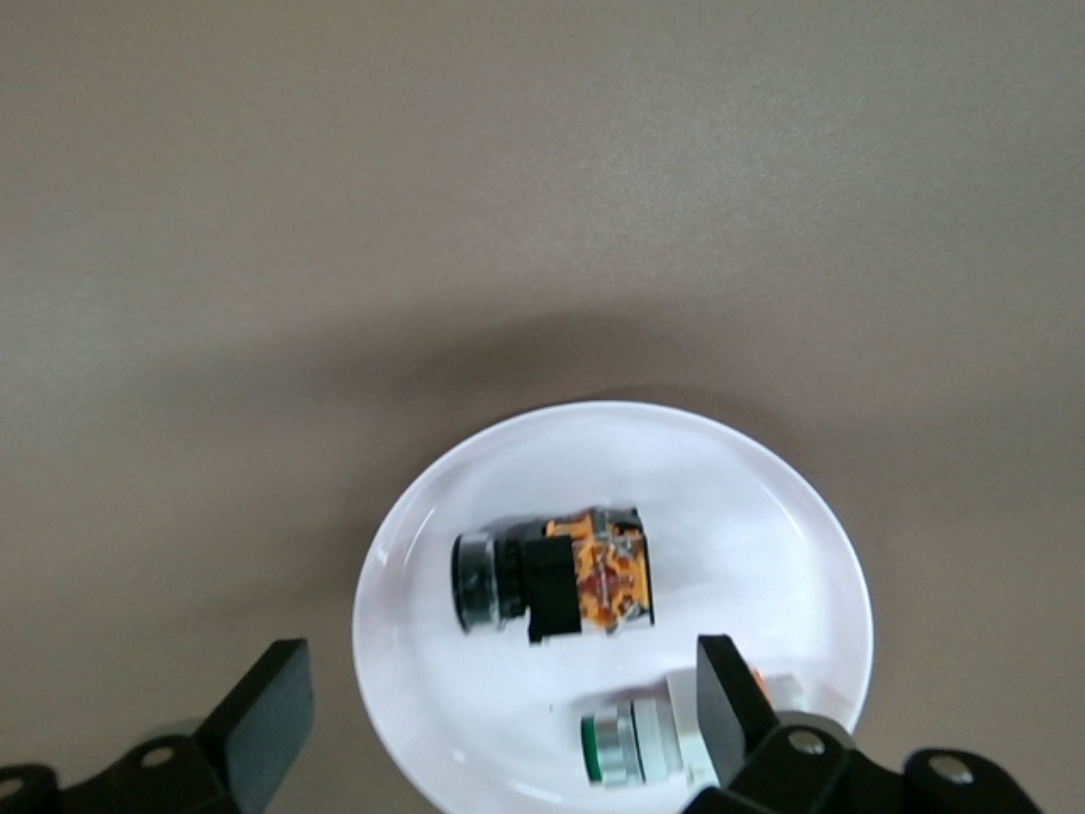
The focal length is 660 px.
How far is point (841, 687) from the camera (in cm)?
23.7
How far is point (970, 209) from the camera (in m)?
0.214
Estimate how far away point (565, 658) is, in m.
0.253
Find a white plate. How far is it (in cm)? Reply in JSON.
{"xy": [477, 713], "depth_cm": 25.9}
